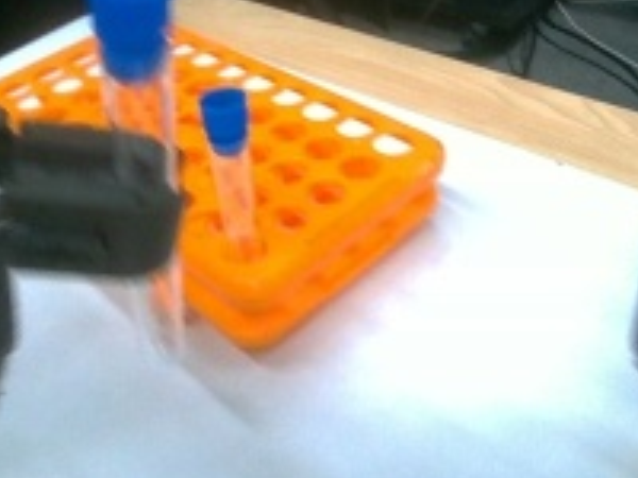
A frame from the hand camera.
### What's the camera depth reading for the held tube at x=132, y=49? Measure in centimeters. A rough figure will do. Just the number.
13

### Which is nearer to us in this shot, the orange rack at x=346, y=183 or the point at x=441, y=113?
orange rack at x=346, y=183

### Distance of the orange rack at x=346, y=183 relative to the held tube at x=132, y=49? Measure in centimeters. A rough figure will do. Just the number.
17

